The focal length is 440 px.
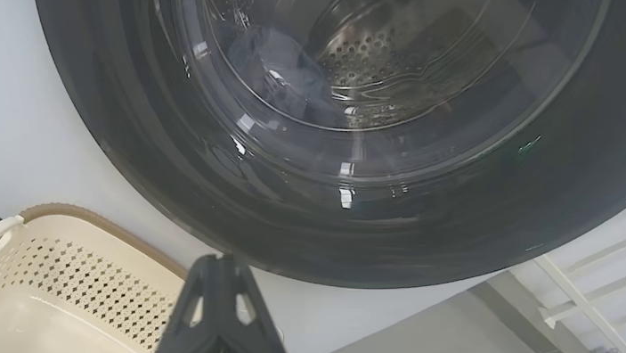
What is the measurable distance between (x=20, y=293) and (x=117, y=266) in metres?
0.117

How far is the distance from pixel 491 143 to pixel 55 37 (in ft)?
1.110

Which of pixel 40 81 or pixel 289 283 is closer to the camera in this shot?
pixel 40 81

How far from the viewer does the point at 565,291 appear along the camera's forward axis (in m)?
1.498

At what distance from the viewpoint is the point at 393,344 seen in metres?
0.935

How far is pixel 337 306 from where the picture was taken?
508 millimetres

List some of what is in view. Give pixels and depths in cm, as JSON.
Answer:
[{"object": "door", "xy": [91, 56], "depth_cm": 30.4}]

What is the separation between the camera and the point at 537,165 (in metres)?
0.350

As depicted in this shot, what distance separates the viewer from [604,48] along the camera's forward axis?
0.315 metres

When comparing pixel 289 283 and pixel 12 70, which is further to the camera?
pixel 289 283

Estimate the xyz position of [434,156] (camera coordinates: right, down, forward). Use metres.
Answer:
(0.098, -0.016, 0.384)

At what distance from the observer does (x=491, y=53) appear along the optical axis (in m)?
0.349

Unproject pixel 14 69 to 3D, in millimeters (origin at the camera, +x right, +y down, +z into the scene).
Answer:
(-260, -95, 344)

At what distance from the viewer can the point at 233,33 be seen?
34.8cm

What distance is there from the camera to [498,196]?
36.3 centimetres

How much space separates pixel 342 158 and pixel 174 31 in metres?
0.176

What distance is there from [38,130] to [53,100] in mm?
43
